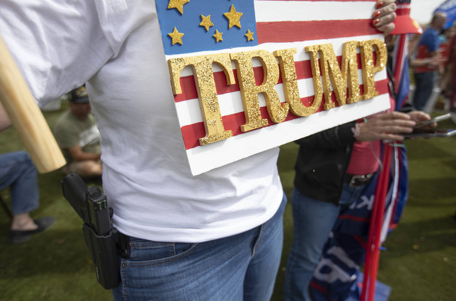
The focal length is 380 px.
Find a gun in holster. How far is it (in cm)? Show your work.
Location: (97, 229)
Endpoints: (74, 173), (118, 283)
Apparent size = sqrt((118 - 74)**2 + (283 - 173)**2) = 118 px
True size ~ 21.0 cm
Distance = focal length * true size / apparent size = 380 * 21.0 / 118 = 67.6 cm
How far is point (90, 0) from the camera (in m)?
0.505
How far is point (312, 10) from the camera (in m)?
0.756
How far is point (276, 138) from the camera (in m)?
0.693
